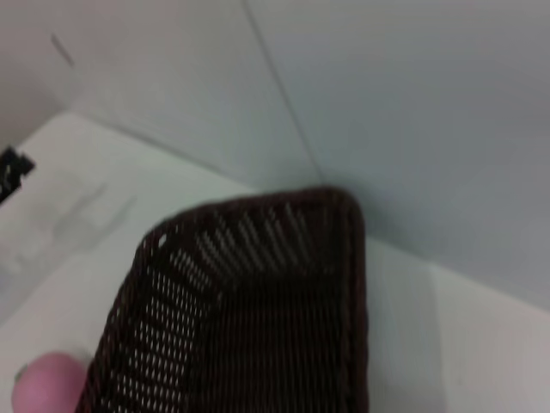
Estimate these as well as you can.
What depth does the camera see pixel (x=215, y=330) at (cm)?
56.0 cm

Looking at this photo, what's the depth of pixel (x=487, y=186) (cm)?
38.4 cm

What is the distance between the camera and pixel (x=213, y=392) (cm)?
51.2 cm

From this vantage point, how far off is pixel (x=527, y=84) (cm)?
29.5 cm

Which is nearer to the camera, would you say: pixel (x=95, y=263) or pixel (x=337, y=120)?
pixel (x=337, y=120)

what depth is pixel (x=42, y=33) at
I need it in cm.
70.1 cm

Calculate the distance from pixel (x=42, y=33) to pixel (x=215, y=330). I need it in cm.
46.2 cm

